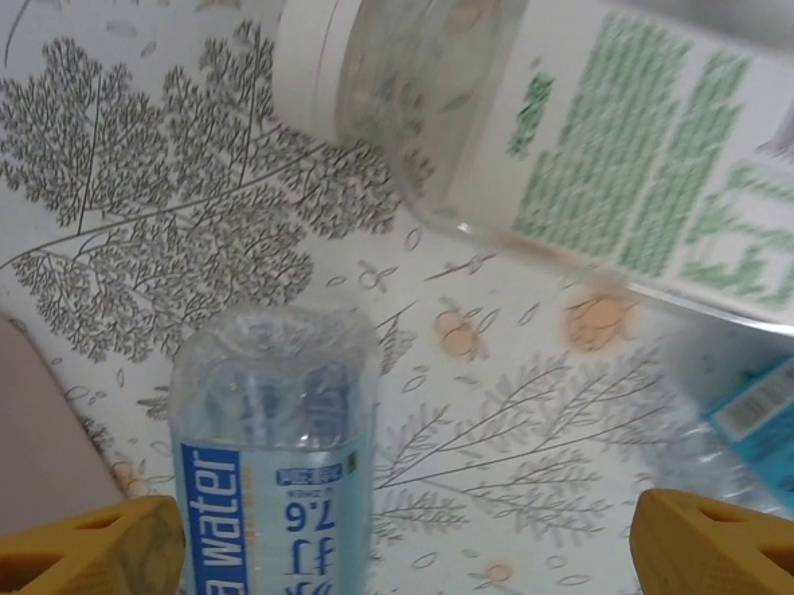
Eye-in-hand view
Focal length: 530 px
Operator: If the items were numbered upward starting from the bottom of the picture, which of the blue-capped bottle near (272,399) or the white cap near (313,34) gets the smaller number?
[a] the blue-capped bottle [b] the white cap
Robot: [a]
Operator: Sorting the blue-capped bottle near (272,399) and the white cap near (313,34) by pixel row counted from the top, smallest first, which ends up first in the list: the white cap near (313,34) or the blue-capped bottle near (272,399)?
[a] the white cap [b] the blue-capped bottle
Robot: [a]
